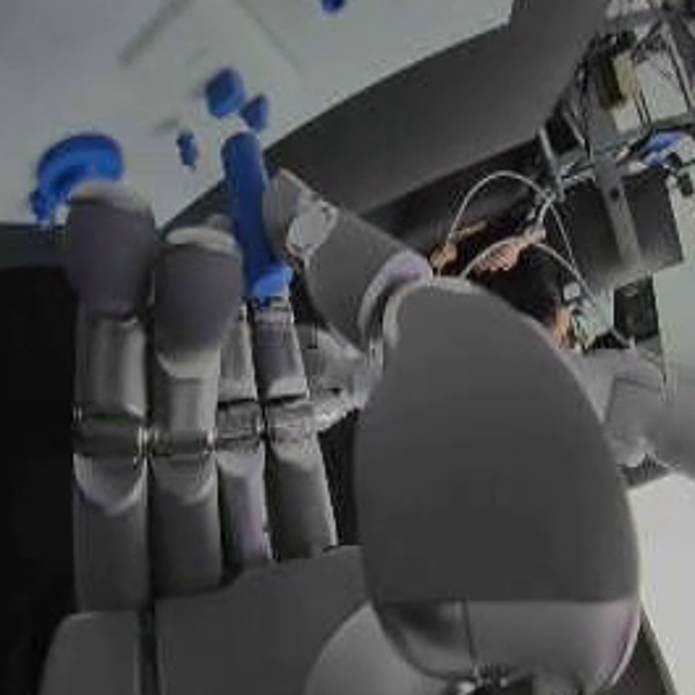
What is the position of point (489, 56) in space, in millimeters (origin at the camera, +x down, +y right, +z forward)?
(-219, 135, 276)

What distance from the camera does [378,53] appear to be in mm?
226

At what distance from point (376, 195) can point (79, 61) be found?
53.7 centimetres

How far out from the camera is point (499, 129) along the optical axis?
47.9 centimetres

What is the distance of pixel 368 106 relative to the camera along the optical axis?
0.311 metres

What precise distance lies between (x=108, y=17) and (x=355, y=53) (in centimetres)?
16.3

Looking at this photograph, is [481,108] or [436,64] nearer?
[436,64]

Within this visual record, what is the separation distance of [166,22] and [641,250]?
4.903ft

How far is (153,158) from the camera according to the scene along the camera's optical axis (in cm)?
23.6

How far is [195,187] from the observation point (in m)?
0.314

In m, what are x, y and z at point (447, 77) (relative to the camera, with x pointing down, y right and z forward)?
(-0.209, 0.098, 0.297)

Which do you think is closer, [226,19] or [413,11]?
[226,19]

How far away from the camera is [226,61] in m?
0.177

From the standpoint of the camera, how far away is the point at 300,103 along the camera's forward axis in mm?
257

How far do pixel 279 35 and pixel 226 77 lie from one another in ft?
0.120

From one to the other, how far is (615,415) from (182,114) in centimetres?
49.9

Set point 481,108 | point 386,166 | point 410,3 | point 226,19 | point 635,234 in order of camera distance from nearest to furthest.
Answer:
point 226,19 → point 410,3 → point 481,108 → point 386,166 → point 635,234

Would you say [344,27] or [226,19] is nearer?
[226,19]

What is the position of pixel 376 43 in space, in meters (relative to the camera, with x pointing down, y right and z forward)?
(-0.171, 0.022, 0.213)

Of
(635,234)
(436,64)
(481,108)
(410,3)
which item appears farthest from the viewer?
(635,234)

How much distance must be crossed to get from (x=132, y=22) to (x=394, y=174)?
0.465 m

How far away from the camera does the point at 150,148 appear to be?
0.221 metres

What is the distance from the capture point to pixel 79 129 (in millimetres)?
162
